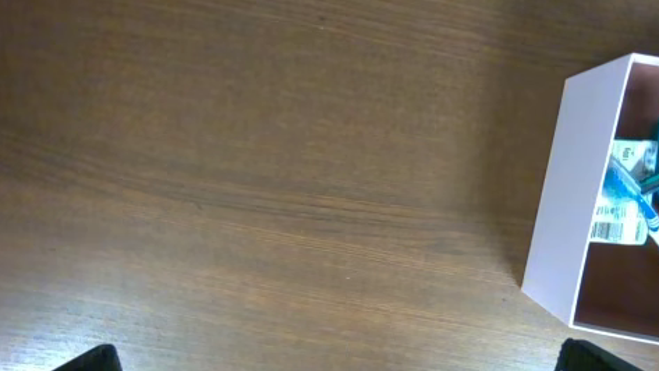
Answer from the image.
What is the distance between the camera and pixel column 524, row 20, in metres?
0.387 m
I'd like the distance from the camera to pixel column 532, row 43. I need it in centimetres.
38.7 cm
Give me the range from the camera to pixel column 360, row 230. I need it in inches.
15.8 in
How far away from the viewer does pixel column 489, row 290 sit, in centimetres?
39.8 cm
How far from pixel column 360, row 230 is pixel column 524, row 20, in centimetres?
23.0 cm
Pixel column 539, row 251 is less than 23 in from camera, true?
Yes
